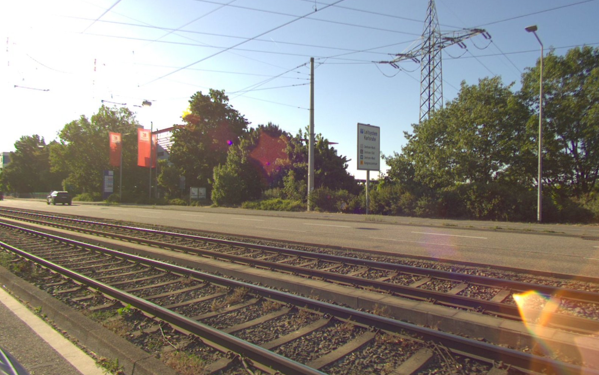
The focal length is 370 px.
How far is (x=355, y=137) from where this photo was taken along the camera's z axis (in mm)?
23695

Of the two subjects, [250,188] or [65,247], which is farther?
[250,188]

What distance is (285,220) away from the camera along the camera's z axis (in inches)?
855

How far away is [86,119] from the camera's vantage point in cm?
5920

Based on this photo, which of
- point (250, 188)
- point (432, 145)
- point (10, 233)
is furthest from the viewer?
point (250, 188)

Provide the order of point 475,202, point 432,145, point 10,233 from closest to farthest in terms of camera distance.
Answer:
1. point 10,233
2. point 475,202
3. point 432,145

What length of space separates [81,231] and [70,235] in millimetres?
2172

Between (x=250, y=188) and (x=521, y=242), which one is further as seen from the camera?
(x=250, y=188)

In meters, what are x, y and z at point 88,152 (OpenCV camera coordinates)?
(-31.45, -5.11, 55.79)

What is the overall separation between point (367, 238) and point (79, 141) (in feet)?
188

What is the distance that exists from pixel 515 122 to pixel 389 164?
960 centimetres

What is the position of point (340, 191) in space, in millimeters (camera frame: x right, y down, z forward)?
(3025, 310, 27447)

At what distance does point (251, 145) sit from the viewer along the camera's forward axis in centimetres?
3837

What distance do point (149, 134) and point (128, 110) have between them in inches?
759

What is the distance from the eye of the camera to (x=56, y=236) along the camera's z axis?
44.3ft

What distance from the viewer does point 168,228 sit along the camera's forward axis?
49.1 ft

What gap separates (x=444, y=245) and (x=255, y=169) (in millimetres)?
29121

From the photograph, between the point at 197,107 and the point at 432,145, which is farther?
the point at 197,107

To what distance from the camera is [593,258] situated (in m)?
8.41

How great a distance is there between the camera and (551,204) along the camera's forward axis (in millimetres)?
18243

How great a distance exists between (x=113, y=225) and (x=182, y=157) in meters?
32.8

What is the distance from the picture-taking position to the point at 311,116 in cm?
2812

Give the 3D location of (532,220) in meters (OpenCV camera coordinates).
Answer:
(11.78, 1.61, 18.58)
